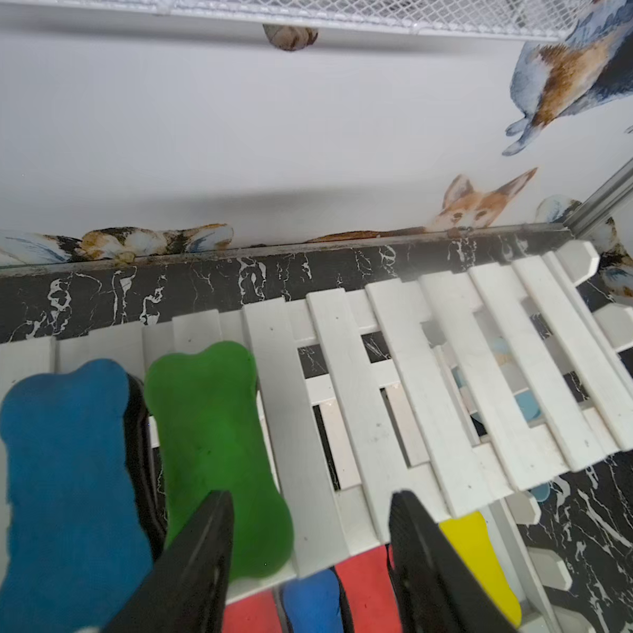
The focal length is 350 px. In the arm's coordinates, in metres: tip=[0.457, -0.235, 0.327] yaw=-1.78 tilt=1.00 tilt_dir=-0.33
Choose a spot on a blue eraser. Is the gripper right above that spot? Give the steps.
Blue eraser: pixel (66, 482)
Going straight down, the gripper lands at: (294, 514)
Error right in the picture ~ -0.069 m
Error up in the picture ~ 0.007 m
Picture right, in the arm's axes = (cos(yaw), sin(yaw)) = (cos(-1.78), sin(-1.78)) = (-0.208, -0.978)
Picture up, in the arm's axes = (-sin(yaw), cos(yaw)) = (0.978, -0.208)
Move = error right * picture right + error up * picture up = -0.069 * (-0.208, -0.978) + 0.007 * (0.978, -0.208) = (0.021, 0.066) m
Goal = tip + move = (0.457, -0.235) + (0.021, 0.066) = (0.478, -0.169) m
Distance to move = sqrt(0.021**2 + 0.066**2) = 0.069 m
Lined up (within 0.02 m)? 0.069 >= 0.02, so no
